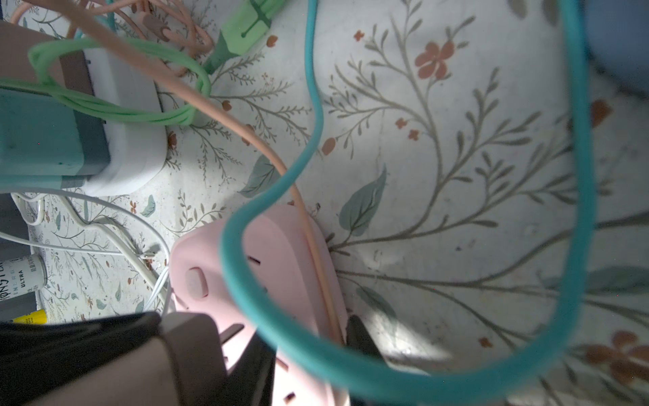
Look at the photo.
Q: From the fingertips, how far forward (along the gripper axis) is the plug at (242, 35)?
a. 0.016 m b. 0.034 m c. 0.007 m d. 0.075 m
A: d. 0.075 m
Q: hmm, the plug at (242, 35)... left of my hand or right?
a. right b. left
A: b. left
